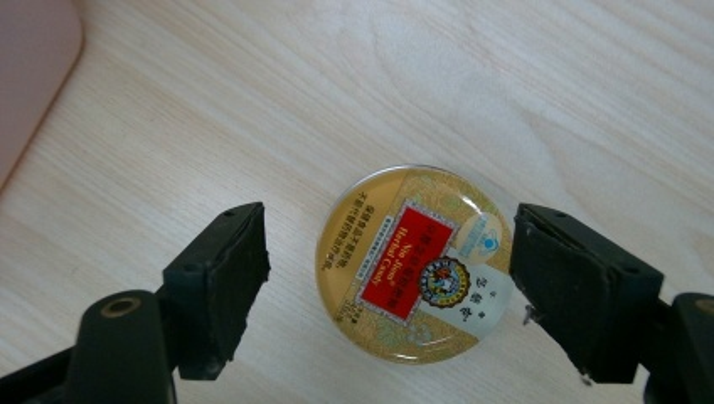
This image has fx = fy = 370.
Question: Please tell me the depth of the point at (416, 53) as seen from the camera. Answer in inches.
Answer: approximately 5.7 inches

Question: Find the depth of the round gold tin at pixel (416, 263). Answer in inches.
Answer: approximately 5.0 inches

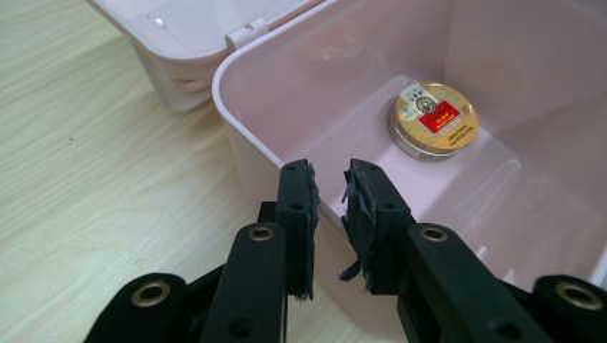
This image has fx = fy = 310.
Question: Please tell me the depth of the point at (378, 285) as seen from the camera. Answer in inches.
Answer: approximately 3.2 inches

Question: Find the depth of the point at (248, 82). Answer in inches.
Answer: approximately 6.1 inches

